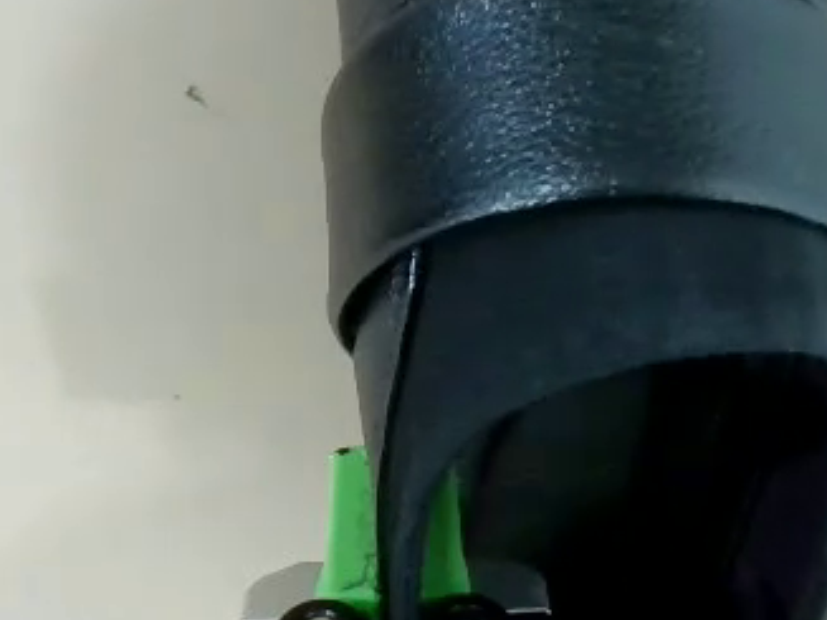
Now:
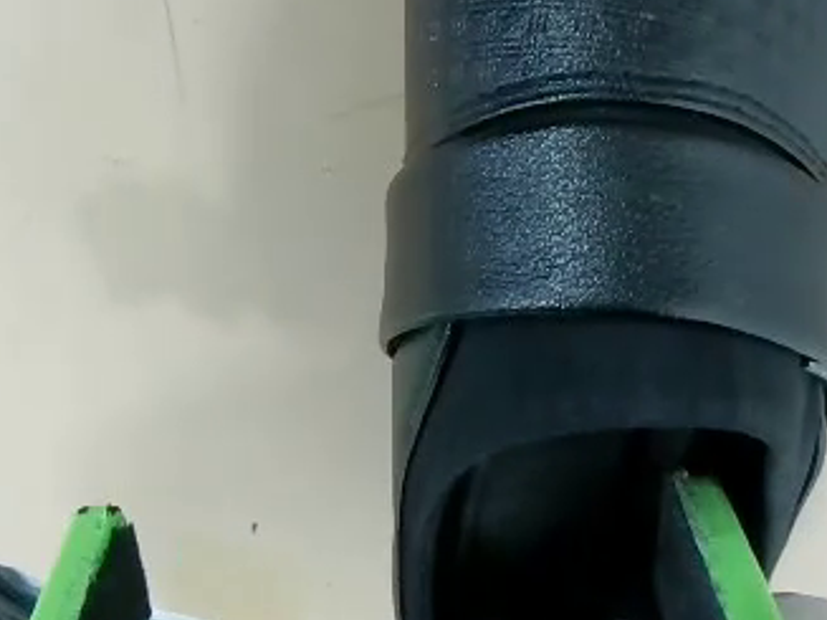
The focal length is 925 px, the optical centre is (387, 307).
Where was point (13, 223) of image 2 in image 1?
out of view
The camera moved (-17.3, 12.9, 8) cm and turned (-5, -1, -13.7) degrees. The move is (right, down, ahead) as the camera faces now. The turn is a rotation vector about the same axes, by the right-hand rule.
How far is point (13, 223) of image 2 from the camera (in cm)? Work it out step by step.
Match in image 1: out of view, so can't triangulate
Depth ≈ 21.2 cm
